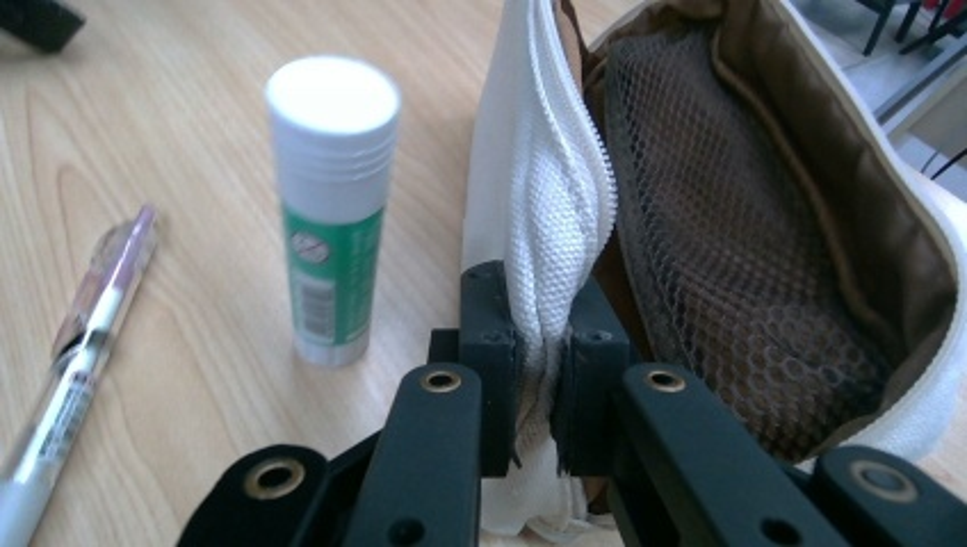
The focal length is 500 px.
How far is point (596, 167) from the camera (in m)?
0.081
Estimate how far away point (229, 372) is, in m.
0.155
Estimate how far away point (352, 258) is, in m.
0.122
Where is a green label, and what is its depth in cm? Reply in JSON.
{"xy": [331, 251], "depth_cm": 11.7}
